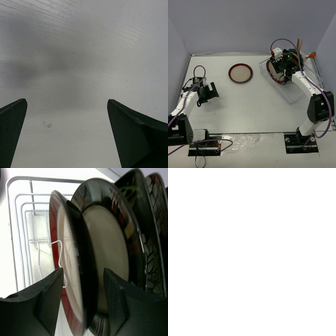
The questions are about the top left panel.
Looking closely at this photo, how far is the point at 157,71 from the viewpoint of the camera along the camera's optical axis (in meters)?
0.27

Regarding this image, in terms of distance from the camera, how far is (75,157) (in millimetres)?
287

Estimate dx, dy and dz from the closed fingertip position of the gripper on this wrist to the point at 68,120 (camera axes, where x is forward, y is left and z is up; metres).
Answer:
(0.091, 0.009, -0.046)

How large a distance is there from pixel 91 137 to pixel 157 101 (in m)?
0.16

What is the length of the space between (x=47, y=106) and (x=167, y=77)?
23.8 cm

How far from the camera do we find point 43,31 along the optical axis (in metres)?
0.17

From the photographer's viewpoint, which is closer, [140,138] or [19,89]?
[140,138]

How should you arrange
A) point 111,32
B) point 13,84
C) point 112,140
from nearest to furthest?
point 13,84, point 111,32, point 112,140

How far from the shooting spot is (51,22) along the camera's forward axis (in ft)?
0.54

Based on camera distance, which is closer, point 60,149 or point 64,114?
point 64,114

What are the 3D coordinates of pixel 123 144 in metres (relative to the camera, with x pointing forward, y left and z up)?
(0.108, -0.030, -0.047)

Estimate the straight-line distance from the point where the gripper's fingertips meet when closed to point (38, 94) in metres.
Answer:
0.07

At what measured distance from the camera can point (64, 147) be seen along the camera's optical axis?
264 millimetres

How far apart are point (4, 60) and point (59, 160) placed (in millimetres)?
223

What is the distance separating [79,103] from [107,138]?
4.81 inches

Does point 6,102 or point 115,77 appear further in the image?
point 115,77

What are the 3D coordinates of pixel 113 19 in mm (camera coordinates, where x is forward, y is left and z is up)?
(192, -40, 89)

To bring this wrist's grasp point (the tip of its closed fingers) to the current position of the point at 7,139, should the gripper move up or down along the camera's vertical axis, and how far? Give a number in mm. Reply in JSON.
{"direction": "down", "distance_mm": 24}

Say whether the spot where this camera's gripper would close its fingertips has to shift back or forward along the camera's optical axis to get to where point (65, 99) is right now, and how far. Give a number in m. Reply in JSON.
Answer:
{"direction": "forward", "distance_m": 0.070}

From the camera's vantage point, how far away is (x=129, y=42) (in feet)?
0.71

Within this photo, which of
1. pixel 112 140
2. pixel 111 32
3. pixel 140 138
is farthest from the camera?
pixel 112 140

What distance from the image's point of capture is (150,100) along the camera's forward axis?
293mm

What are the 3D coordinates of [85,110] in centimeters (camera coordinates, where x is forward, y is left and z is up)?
(24.2, -0.3, -4.7)

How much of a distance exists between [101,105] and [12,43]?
0.17 metres

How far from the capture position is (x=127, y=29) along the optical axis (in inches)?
8.15

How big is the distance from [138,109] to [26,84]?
22.6cm

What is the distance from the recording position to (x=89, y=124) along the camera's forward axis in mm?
260
